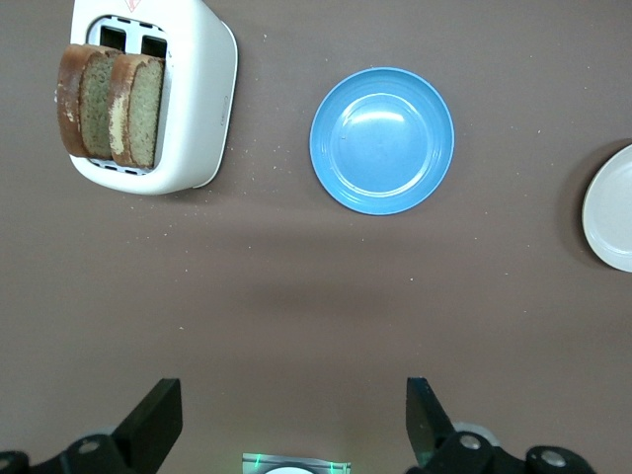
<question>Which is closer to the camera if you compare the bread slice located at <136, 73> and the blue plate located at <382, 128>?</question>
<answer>Of the bread slice located at <136, 73> and the blue plate located at <382, 128>, the one in front from the camera's view is the bread slice.</answer>
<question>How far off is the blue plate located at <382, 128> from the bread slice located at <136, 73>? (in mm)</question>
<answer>A straight line from the bread slice located at <136, 73> to the blue plate located at <382, 128> would be 324 millimeters long.</answer>
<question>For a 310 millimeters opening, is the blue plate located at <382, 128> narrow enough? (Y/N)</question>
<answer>Y</answer>
